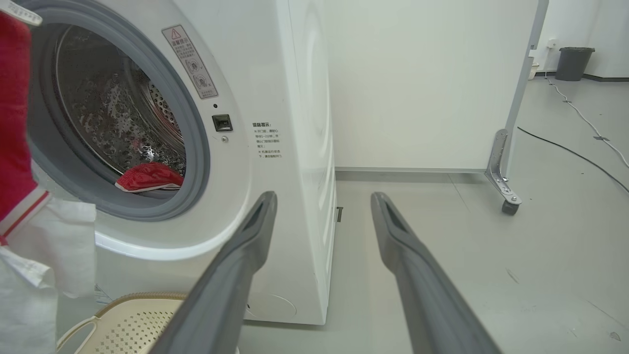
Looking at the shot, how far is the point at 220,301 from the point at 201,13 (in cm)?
26.6

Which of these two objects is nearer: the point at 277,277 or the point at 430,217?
the point at 277,277

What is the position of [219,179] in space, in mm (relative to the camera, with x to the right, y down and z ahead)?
(-135, -20, 344)

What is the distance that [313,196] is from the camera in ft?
1.25

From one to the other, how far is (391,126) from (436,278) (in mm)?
821

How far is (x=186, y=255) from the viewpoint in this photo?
0.42m

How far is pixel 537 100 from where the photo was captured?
5.328ft

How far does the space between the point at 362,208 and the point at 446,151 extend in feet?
1.16

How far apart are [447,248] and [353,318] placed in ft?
1.14

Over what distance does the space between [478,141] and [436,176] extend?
22.0 centimetres

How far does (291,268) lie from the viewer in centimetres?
40.9

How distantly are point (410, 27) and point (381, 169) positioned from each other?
45.5cm

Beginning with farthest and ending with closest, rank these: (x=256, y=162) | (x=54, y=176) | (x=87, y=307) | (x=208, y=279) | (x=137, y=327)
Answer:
(x=87, y=307), (x=137, y=327), (x=54, y=176), (x=256, y=162), (x=208, y=279)

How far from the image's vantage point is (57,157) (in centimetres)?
38.1

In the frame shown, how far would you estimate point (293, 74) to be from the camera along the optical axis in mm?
258

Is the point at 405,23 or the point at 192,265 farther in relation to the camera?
the point at 405,23

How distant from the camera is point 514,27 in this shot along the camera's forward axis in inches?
23.79

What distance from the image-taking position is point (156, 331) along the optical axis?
1.627 ft

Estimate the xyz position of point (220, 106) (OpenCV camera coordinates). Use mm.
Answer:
(-112, -103, 286)

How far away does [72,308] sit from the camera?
1.990ft

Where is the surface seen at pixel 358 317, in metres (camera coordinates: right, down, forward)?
(0.098, 0.279, 0.533)

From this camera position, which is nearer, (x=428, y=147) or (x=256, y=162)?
(x=256, y=162)

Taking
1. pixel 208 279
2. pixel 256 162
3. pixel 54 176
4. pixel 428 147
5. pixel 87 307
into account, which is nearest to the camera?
pixel 208 279
